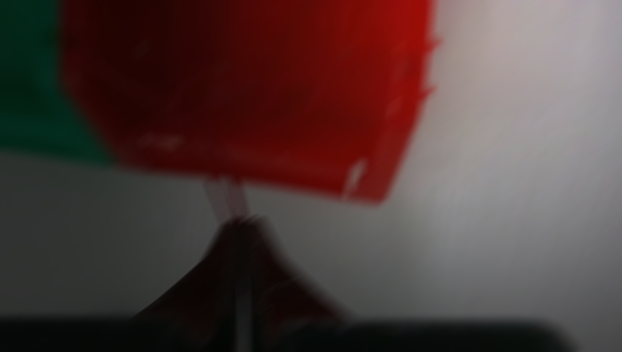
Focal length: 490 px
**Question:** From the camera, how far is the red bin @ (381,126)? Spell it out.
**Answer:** six inches

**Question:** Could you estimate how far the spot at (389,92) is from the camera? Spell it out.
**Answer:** six inches

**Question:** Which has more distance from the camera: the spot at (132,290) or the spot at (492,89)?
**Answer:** the spot at (132,290)

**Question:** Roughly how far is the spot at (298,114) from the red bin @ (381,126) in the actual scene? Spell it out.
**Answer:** three inches

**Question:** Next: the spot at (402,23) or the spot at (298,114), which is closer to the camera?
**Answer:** the spot at (402,23)

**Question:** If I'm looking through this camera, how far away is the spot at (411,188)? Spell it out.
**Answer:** nine inches

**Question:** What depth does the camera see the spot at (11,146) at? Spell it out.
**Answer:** nine inches

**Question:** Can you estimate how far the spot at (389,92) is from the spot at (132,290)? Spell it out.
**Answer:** seven inches

